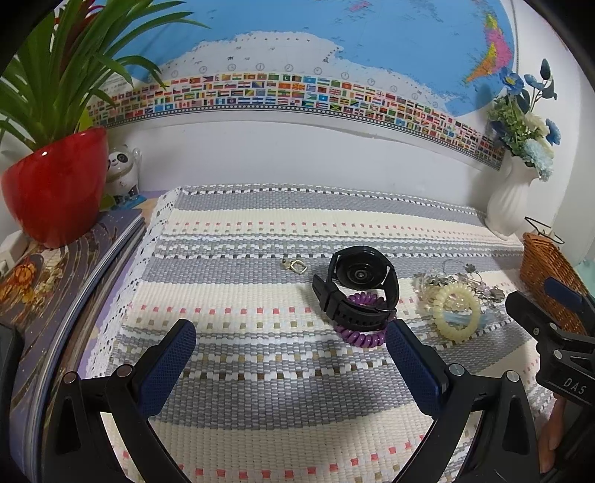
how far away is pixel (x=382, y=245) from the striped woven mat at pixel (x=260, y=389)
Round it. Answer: 21 centimeters.
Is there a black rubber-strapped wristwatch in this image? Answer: Yes.
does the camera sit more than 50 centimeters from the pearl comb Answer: Can't see any pearl comb.
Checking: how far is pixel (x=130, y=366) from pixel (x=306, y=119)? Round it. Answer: 35 centimeters.
